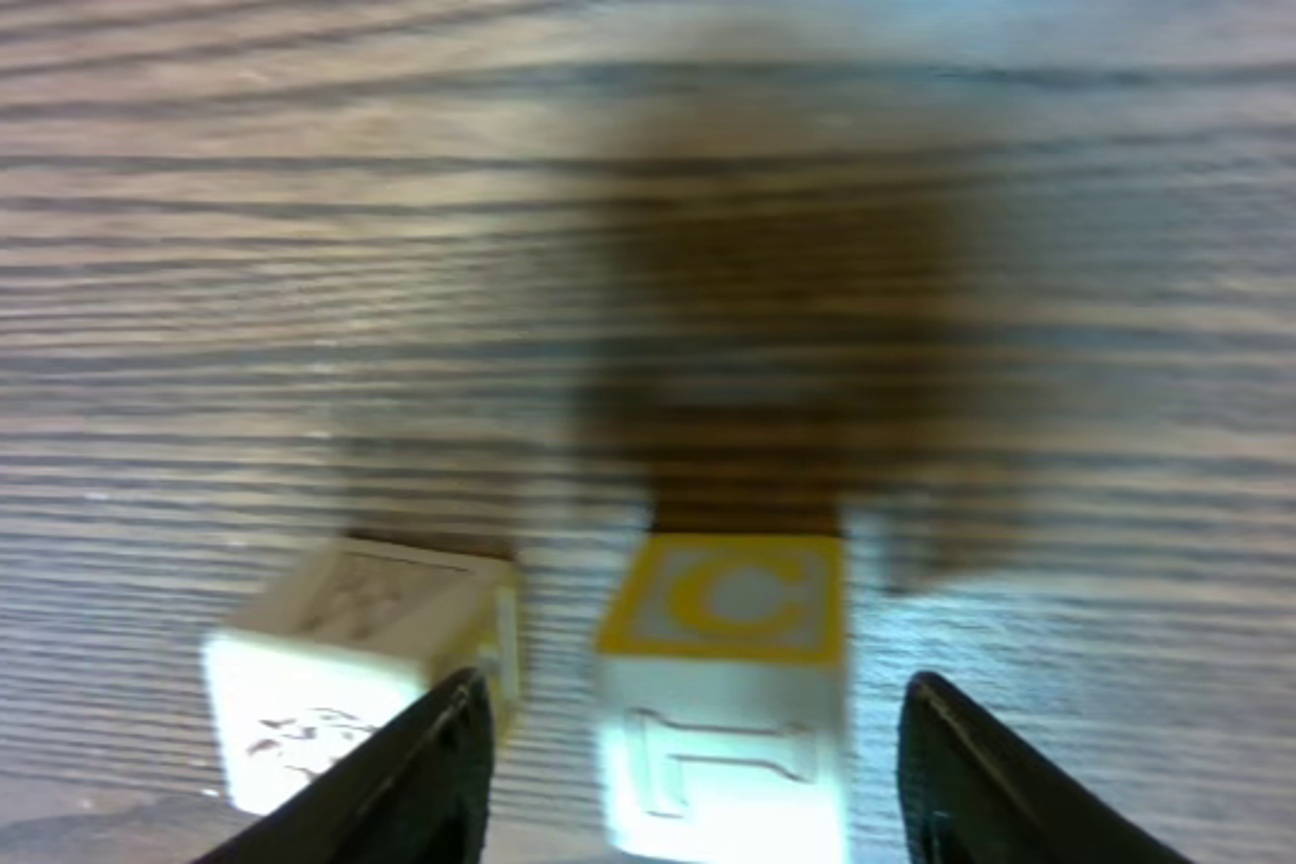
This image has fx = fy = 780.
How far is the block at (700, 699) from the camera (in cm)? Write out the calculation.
True size ≈ 2.8 cm
Opposite edges: (598, 699), (846, 699)
Size in the image = 846 - 598 = 248 px
Distance = focal length · true size / size in the image = 780 · 2.8 / 248 = 8.8 cm
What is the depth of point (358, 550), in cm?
12.2
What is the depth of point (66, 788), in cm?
16.0
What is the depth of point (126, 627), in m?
0.142
